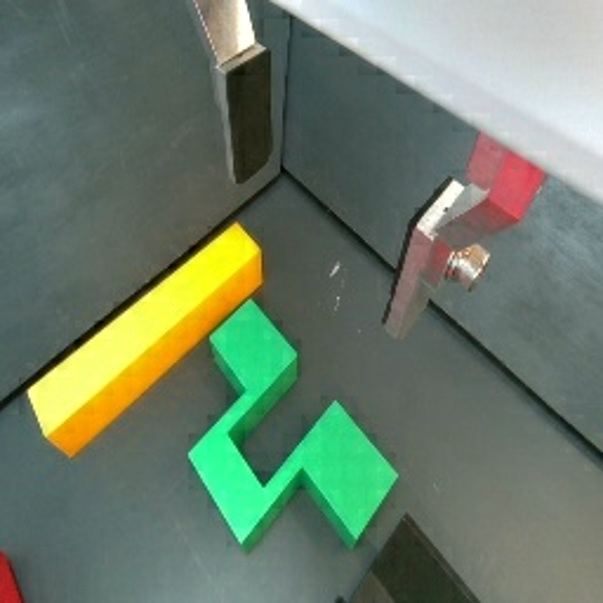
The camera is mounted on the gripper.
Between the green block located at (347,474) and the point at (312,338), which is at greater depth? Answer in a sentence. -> Between the green block located at (347,474) and the point at (312,338), the greater distance from the camera belongs to the point at (312,338).
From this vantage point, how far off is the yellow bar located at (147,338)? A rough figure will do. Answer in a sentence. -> The camera sees the yellow bar located at (147,338) at a depth of 30 cm.
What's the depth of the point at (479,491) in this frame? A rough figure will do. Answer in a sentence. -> Measured from the camera, the point at (479,491) is 28 cm away.
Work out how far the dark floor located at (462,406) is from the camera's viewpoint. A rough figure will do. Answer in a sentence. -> The dark floor located at (462,406) has a depth from the camera of 31 cm.
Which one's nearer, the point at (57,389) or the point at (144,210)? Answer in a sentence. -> Of the point at (57,389) and the point at (144,210), the shallower in depth is the point at (57,389).
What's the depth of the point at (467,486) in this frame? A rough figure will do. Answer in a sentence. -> Measured from the camera, the point at (467,486) is 28 cm away.
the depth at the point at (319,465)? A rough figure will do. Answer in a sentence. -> Along the camera's viewing axis, the point at (319,465) is 26 cm out.
